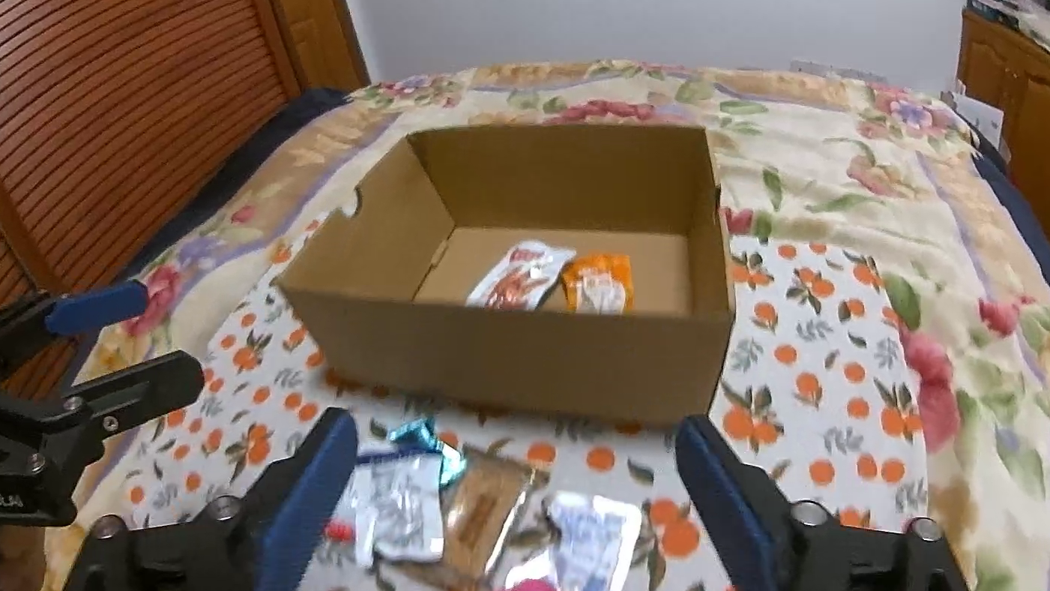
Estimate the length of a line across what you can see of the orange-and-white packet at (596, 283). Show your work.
Physical size ≈ 6.3 cm
Endpoints: (563, 283), (632, 283)
Size in pixels = 632 − 563 = 69 px
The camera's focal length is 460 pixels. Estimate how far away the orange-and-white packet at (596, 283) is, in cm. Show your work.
Distance = focal length × physical size ÷ size in pixels = 460 × 6.3 ÷ 69 = 42.0 cm
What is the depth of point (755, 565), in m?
0.065
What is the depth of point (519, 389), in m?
0.316
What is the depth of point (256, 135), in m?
0.797
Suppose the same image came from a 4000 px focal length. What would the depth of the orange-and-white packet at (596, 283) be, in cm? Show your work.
Distance = focal length × physical size ÷ size in pixels = 4000 × 6.3 ÷ 69 = 365.2 cm
